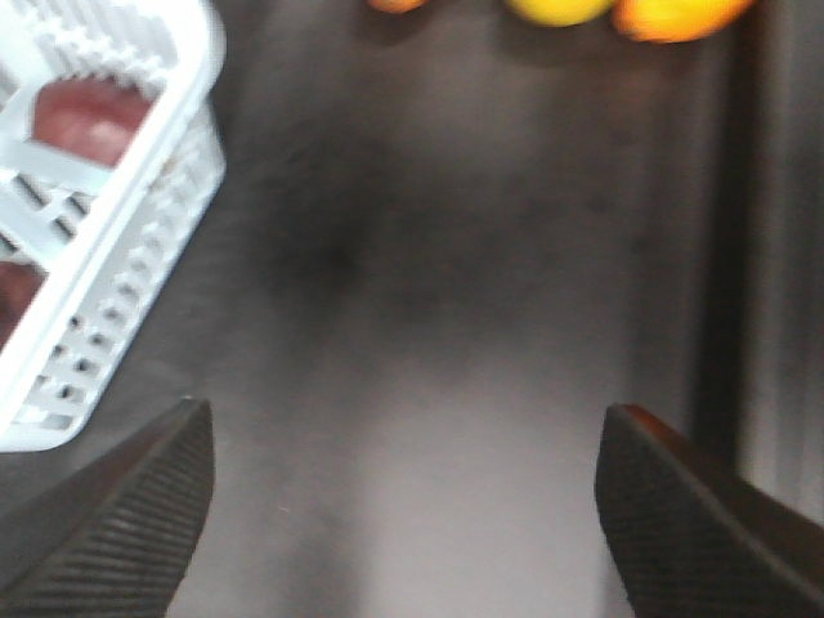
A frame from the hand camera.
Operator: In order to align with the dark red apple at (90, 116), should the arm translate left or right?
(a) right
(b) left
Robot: b
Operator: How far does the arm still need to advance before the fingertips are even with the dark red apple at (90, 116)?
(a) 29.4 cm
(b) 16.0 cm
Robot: a
